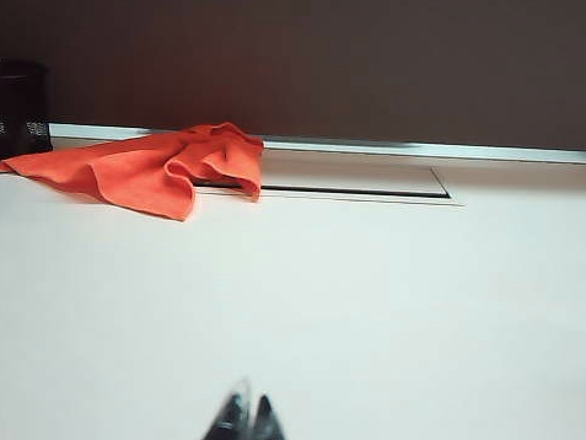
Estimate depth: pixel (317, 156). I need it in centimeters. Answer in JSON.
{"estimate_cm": 71.5}
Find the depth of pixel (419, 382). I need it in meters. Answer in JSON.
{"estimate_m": 0.358}
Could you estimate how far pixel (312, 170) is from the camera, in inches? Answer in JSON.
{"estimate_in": 26.5}
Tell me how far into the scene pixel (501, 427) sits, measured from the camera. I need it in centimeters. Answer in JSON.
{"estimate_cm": 32.9}
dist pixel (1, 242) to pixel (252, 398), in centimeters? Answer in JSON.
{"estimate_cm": 27.6}
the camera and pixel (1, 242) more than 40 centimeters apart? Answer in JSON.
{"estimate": true}
